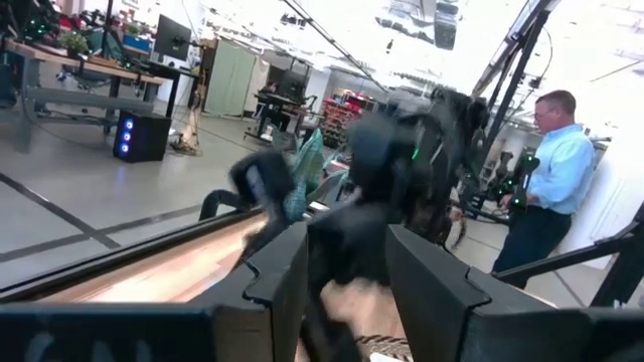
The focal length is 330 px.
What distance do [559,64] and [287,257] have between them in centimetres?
476.3

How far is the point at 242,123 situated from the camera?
5719mm

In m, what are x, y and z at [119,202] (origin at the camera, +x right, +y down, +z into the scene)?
(-1.547, 0.143, 2.442)

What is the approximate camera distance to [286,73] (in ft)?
16.661

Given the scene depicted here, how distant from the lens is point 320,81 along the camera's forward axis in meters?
5.040

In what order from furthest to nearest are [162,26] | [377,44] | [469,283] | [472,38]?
[377,44] > [472,38] > [162,26] > [469,283]

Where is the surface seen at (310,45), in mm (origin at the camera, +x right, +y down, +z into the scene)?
(-210, -2102, 4951)

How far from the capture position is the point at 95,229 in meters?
2.010

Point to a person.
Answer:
(552, 191)

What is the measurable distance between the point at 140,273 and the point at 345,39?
16.249 ft

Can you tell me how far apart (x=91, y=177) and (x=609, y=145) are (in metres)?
5.021

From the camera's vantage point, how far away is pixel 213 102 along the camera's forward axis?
4934 mm

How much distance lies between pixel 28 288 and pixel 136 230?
80.27 inches

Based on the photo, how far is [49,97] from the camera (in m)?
2.840

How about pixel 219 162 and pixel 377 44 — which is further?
pixel 377 44

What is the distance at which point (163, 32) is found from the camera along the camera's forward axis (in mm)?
3409

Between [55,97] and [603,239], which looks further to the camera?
[55,97]

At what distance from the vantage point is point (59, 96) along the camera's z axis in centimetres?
293.0
